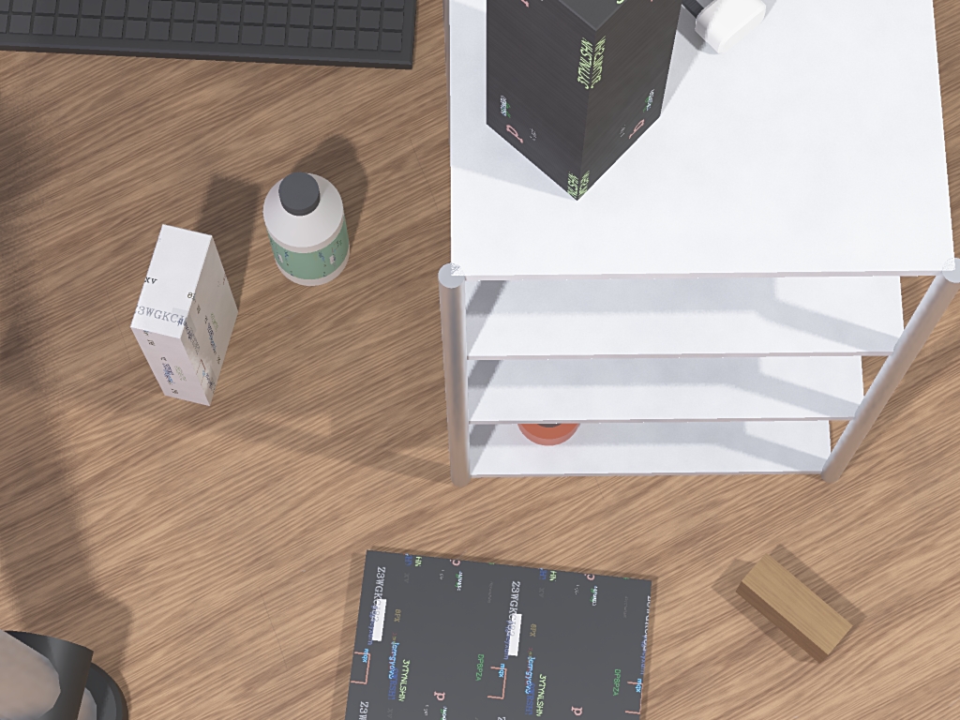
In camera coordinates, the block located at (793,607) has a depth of 1.55 m.
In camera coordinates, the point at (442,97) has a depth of 1.72 m.
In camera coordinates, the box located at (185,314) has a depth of 1.48 m.
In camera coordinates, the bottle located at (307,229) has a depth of 1.58 m.
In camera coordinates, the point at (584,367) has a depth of 1.48 m.
